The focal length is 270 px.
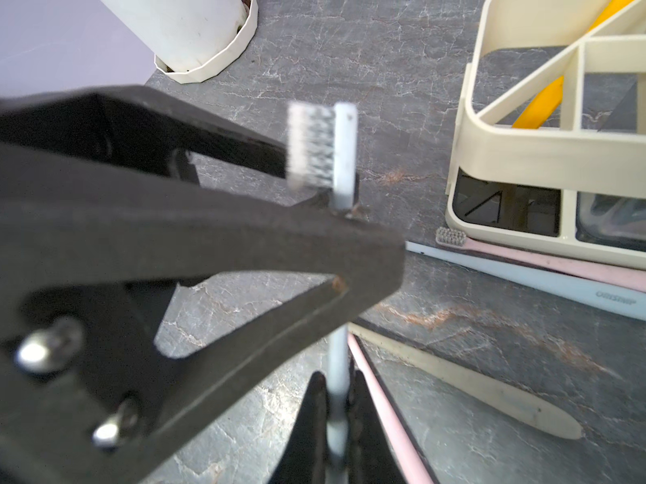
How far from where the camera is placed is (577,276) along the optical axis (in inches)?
6.55

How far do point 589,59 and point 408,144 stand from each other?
13.8cm

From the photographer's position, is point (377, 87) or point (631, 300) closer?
point (631, 300)

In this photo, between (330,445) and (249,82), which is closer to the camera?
(330,445)

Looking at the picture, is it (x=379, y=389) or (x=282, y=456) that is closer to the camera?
(x=282, y=456)

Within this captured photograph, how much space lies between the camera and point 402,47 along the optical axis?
0.273 metres

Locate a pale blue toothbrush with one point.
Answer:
[322,147]

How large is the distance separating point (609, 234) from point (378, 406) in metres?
0.175

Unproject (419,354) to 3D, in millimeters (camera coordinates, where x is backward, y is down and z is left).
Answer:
(-181, 70, -65)

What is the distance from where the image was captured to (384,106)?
0.850 feet

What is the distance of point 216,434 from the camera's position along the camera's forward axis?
0.223 meters

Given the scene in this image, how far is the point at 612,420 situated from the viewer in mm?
148

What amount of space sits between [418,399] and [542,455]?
70 millimetres

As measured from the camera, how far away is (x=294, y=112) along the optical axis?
7.6cm

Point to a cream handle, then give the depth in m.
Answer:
(467, 386), 0.170 m

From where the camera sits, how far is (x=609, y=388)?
15.2 cm

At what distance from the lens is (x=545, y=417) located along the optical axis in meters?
0.153

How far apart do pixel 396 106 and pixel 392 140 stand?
3.6 centimetres

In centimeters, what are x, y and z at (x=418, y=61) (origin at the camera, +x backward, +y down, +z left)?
(-26.2, -16.7, -9.5)
